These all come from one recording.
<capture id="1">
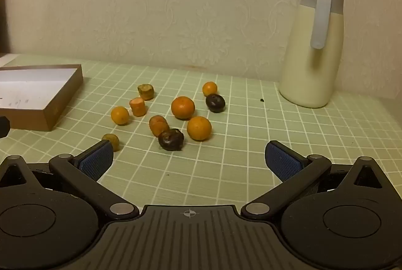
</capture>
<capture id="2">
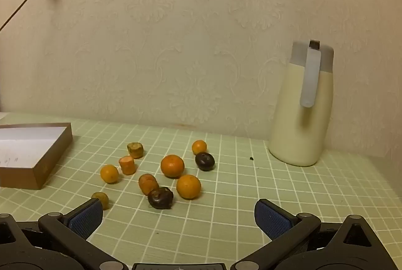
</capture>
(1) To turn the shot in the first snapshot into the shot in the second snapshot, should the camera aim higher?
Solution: yes
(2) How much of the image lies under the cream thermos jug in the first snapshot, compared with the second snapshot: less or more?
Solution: more
